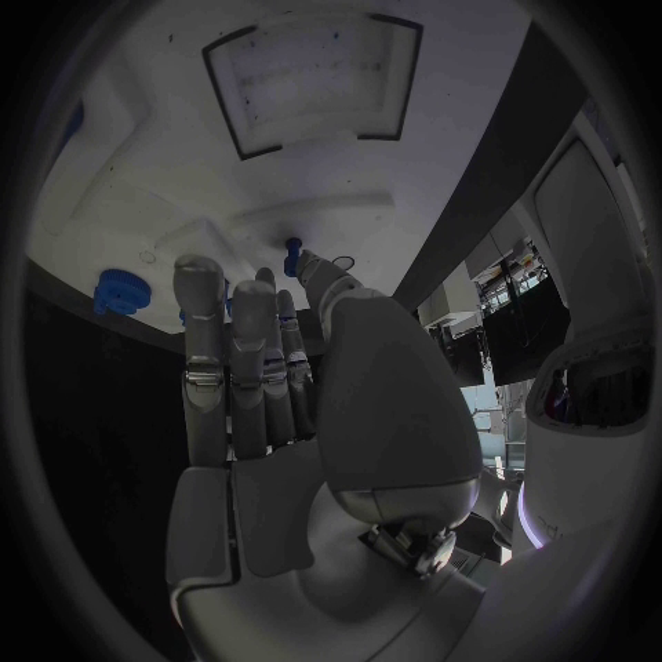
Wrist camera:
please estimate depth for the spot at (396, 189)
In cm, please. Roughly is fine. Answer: 10
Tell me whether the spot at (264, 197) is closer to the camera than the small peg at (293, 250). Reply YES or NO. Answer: YES.
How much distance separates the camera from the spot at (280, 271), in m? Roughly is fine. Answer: 0.16
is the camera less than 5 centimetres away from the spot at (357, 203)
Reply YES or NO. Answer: NO.
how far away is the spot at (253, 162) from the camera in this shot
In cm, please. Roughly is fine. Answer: 8
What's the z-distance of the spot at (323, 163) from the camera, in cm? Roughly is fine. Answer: 8
